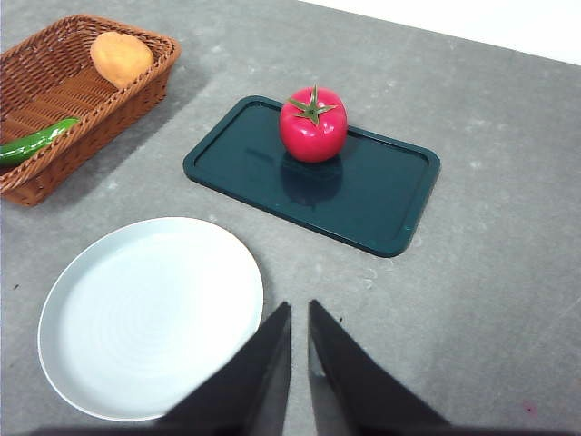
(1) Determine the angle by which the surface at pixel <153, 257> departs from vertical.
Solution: approx. 88 deg
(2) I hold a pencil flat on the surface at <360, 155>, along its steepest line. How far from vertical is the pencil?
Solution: approx. 90 deg
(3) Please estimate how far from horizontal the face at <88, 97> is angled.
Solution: approx. 1 deg
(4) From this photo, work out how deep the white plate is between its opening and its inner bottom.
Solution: approx. 0.6 inches
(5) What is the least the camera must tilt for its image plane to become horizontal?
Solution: approx. 38 deg
